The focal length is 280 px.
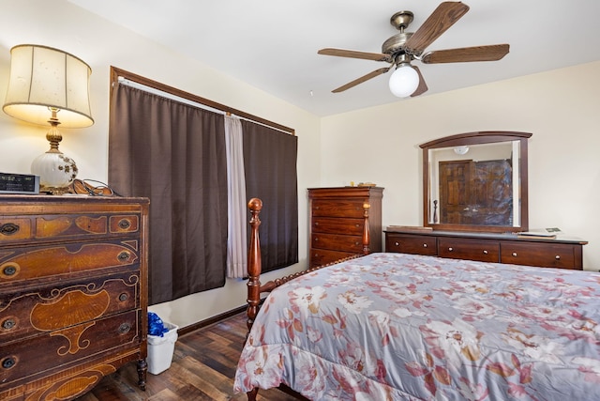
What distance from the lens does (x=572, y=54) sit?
2670 millimetres

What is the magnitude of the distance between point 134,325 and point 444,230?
3326mm

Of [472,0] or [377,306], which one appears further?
[472,0]

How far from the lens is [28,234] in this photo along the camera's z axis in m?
1.38

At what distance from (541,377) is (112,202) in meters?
2.07

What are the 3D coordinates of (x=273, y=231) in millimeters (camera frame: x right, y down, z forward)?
(-334, 386, 3557)

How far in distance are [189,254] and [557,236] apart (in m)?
3.57

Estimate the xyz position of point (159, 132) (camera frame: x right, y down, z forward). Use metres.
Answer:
(-1.18, -0.57, 2.40)

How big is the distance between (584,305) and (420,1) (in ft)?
6.46

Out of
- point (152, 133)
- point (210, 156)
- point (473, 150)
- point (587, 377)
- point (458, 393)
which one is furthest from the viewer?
point (473, 150)

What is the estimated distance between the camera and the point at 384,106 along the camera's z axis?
3998mm

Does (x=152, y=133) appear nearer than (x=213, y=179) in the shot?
Yes

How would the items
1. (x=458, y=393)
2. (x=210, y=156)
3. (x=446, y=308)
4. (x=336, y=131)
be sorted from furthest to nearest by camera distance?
1. (x=336, y=131)
2. (x=210, y=156)
3. (x=446, y=308)
4. (x=458, y=393)

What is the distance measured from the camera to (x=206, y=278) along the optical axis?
8.98 ft

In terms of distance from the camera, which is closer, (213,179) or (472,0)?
(472,0)

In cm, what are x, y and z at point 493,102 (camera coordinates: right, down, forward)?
(223, -112, 328)

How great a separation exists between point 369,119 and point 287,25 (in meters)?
2.21

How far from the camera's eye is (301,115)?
420 centimetres

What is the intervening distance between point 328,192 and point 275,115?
1251 millimetres

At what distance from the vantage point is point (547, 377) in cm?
87

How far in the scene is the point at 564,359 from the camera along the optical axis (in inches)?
35.1

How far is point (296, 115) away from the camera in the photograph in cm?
410

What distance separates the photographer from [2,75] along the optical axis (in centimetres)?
171
